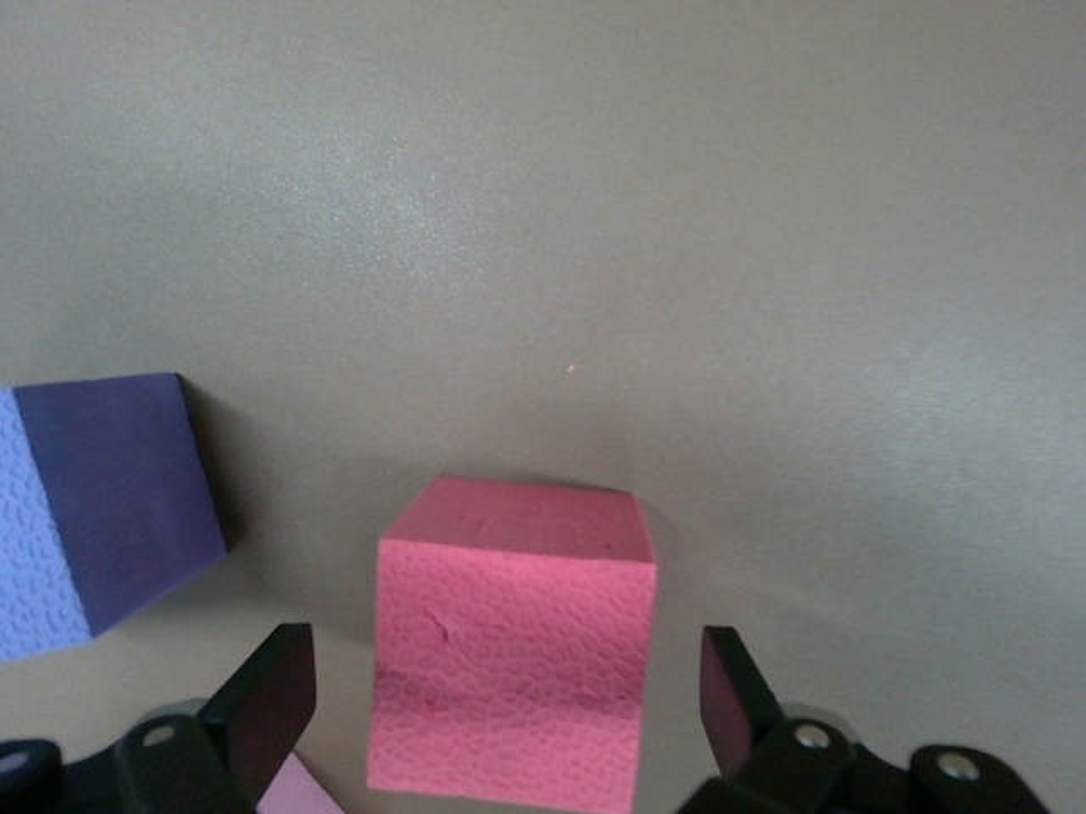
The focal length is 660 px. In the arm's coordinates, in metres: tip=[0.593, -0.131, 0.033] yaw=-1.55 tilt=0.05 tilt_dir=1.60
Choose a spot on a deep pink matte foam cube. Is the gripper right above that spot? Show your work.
Deep pink matte foam cube: at (518, 589)
Spot straight below the gripper: (507, 662)
Gap right in the image ~ 0.006 m
Gap up in the image ~ 0.026 m
Image right, in the arm's axes = (cos(yaw), sin(yaw)) = (cos(-1.55), sin(-1.55)) = (0.021, -1.000)
Image up, in the arm's axes = (-sin(yaw), cos(yaw)) = (1.000, 0.021)
Move = gap right * image right + gap up * image up = 0.006 * (0.021, -1.000) + 0.026 * (1.000, 0.021) = (0.026, -0.005) m
Goal = tip + move = (0.593, -0.131) + (0.026, -0.005) = (0.619, -0.136) m
Length of the move = sqrt(0.026**2 + (-0.005)**2) = 0.026 m
Lined up (within 0.02 m)? 0.026 >= 0.02, so no
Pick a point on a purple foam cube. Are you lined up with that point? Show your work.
Purple foam cube: at (107, 512)
Spot straight below the gripper: (507, 662)
Gap right in the image ~ -0.098 m
Gap up in the image ~ 0.040 m
Image right, in the arm's axes = (cos(yaw), sin(yaw)) = (cos(-1.55), sin(-1.55)) = (0.021, -1.000)
Image up, in the arm's axes = (-sin(yaw), cos(yaw)) = (1.000, 0.021)
Move = gap right * image right + gap up * image up = -0.098 * (0.021, -1.000) + 0.040 * (1.000, 0.021) = (0.038, 0.099) m
Goal = tip + move = (0.593, -0.131) + (0.038, 0.099) = (0.631, -0.032) m
Length of the move = sqrt(0.038**2 + 0.099**2) = 0.106 m
Lined up (within 0.02 m)? 0.106 >= 0.02, so no
